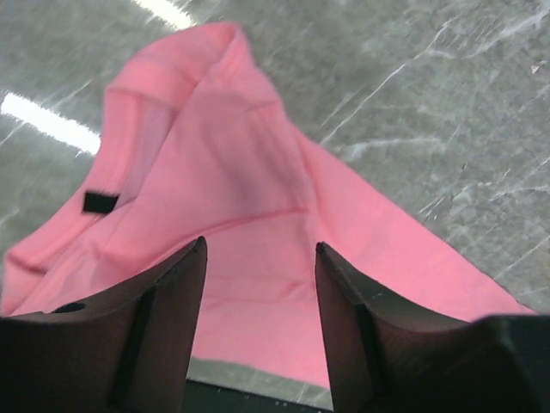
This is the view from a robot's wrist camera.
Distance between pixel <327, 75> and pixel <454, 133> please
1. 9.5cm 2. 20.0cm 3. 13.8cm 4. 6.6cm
3.
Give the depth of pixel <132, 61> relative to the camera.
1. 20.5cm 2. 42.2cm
1.
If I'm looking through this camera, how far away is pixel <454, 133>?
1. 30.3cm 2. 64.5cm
1.
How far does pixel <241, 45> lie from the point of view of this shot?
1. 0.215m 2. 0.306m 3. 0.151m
1.
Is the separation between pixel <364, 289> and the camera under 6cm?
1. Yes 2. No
2.
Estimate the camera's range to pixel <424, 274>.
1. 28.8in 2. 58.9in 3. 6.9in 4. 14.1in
4.
